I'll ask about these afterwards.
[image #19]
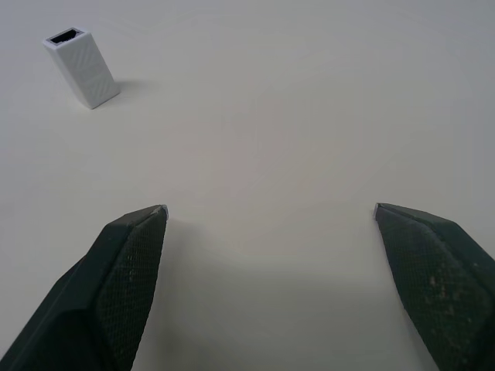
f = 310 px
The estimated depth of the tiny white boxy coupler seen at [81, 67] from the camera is 5.6 in.
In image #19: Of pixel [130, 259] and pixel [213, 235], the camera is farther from pixel [213, 235].
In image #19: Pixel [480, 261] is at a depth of 2.4 in.
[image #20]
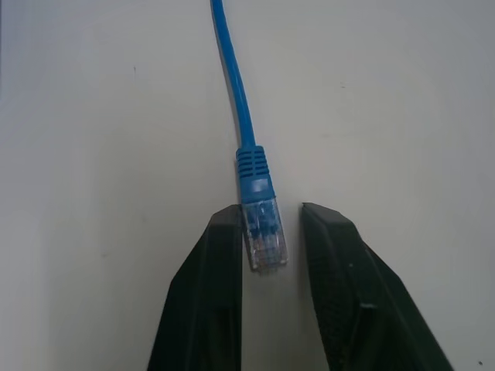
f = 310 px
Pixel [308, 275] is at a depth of 3.7 in.
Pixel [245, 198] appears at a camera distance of 3.8 in.
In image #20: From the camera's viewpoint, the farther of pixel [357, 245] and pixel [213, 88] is pixel [213, 88].
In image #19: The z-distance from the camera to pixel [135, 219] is 3.1 in.
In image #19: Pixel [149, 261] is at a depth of 3.2 in.
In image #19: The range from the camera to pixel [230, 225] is 4.2 in.
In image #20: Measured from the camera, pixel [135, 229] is 4.0 in away.
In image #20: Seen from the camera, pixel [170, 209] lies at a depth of 4.0 in.
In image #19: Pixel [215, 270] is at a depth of 3.8 in.
